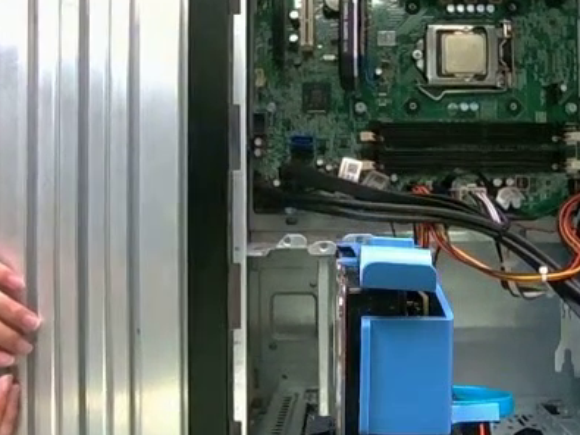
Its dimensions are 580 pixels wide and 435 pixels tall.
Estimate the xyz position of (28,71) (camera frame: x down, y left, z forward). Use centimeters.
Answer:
(-11.3, 20.1, 46.8)

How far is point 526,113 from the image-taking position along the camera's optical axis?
1.361ft

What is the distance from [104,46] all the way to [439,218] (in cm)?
29.1

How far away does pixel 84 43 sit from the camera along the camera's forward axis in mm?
467

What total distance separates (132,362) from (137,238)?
0.314ft

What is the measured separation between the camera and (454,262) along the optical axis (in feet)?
1.429

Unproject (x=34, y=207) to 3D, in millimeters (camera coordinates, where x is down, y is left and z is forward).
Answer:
(-8, 198, 472)

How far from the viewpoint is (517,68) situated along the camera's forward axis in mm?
416

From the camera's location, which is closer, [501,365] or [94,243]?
[501,365]

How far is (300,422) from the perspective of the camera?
1.209 ft

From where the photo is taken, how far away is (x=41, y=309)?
466 millimetres

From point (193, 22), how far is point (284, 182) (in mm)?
154

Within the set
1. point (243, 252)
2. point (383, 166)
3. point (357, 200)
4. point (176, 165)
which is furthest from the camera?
point (176, 165)

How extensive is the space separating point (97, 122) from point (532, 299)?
0.361 metres

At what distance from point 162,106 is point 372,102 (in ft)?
0.534

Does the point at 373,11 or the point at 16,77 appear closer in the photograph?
the point at 373,11

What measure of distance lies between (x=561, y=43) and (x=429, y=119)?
11.5 centimetres

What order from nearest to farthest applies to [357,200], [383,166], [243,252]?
[243,252], [357,200], [383,166]

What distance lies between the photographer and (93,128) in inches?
18.26

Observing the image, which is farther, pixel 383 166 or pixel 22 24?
pixel 22 24

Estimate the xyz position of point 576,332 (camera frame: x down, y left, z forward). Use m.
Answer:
(0.077, -0.190, 0.369)

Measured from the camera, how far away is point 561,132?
1.317 feet

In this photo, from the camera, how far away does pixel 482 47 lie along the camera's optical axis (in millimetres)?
414
